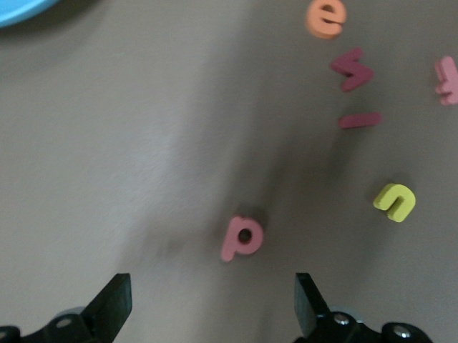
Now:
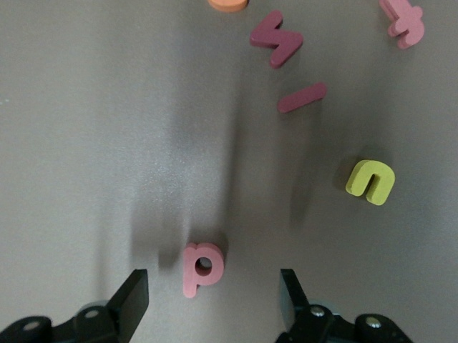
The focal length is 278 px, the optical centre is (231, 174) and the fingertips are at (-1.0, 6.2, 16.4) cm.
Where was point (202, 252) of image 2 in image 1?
[248, 224]
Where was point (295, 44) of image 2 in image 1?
[365, 78]
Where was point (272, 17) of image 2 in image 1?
[354, 52]
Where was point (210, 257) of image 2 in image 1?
[252, 230]
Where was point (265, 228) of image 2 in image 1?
[301, 218]
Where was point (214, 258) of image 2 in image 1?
[255, 232]
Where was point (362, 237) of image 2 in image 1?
[377, 245]
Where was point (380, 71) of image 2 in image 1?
[422, 117]
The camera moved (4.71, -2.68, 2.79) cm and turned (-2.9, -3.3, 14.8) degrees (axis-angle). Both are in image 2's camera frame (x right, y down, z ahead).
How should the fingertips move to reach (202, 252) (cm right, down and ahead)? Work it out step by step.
Match in image 1: (248, 224)
Lens distortion: small
Without the rotation = (248, 224) rotated by (2.9, 3.3, -14.8) degrees = (274, 202)
Shift in x = 274 - 202 = 72 px
Pixels from centre = 274 - 231 = 43 px
Depth = (focal length * move right - pixels from centre * move ahead) / shift = (278 * 4.71 - 43 * 2.79) / 72 = (1309.38 - 119.97) / 72 = 1189.41 / 72 = 16.5 cm
Right of the camera = (x - centre x) * depth / focal length = (202 - 231) * 16.5 / 278 = -1.7 cm
Down from the camera = (y - centre y) * depth / focal length = (252 - 174) * 16.5 / 278 = 4.6 cm
Offset = (right, down, depth) - fingertips = (-1.7, 4.6, 16.5) - (-1.0, 6.2, 16.4) = (-0.7, -1.6, 0.1) cm
If I closed now, would that point be between the fingertips? maybe
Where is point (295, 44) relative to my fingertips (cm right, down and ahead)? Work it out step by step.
Match in image 1: (365, 78)
Lens distortion: small
Without the rotation = (365, 78) rotated by (2.9, 3.3, -14.8) degrees = (356, 24)
Shift in x = 356 - 295 = 61 px
Pixels from centre = 356 - 231 = 125 px
Depth = (focal length * move right - pixels from centre * move ahead) / shift = (278 * 4.71 - 125 * 2.79) / 61 = (1309.38 - 348.75) / 61 = 960.63 / 61 = 15.7 cm
Right of the camera = (x - centre x) * depth / focal length = (295 - 231) * 15.7 / 278 = 3.6 cm
Down from the camera = (y - centre y) * depth / focal length = (44 - 174) * 15.7 / 278 = -7.3 cm
Offset = (right, down, depth) - fingertips = (3.6, -7.3, 15.7) - (-1.0, 6.2, 16.4) = (4.6, -13.5, -0.7) cm
If I closed now, would that point be between the fingertips? no
